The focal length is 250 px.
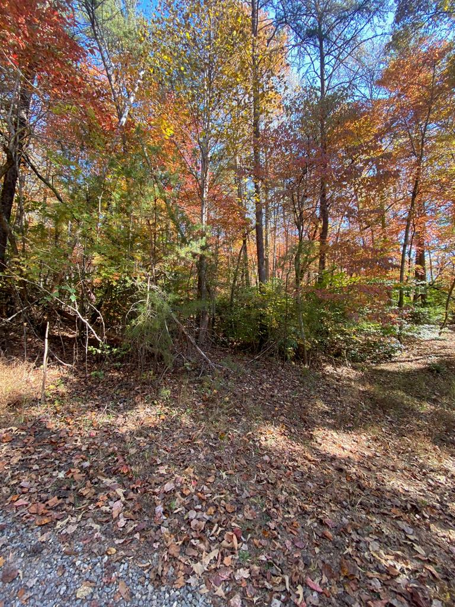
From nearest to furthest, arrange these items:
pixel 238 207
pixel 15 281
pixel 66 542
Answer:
pixel 66 542, pixel 15 281, pixel 238 207

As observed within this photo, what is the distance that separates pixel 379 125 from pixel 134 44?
7.26 m

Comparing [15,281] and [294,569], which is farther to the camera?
[15,281]

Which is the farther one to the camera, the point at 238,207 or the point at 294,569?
the point at 238,207

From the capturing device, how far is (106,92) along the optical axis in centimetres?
648

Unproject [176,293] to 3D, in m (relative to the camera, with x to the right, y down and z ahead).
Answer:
(-1.06, -0.22, 5.28)

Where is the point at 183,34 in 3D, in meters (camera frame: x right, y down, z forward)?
(-0.96, -5.89, 5.58)

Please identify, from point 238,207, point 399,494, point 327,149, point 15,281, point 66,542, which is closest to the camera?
point 66,542

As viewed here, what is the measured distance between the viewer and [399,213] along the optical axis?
10.0 m

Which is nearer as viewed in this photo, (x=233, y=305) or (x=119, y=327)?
(x=119, y=327)

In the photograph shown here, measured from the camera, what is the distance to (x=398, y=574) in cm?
211

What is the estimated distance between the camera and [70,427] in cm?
346

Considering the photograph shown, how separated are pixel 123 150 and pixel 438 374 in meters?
9.65

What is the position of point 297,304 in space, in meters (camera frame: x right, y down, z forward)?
(1.80, 0.02, 6.52)

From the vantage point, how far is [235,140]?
654cm

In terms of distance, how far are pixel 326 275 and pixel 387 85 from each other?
250 inches

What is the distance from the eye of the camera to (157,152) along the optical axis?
4.96 metres

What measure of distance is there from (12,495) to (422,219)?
11797mm

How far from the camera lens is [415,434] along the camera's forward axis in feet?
14.4

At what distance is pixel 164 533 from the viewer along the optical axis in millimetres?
2262

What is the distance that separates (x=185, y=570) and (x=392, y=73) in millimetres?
11881

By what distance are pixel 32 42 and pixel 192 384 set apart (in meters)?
6.84

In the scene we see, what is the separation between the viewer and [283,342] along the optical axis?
266 inches
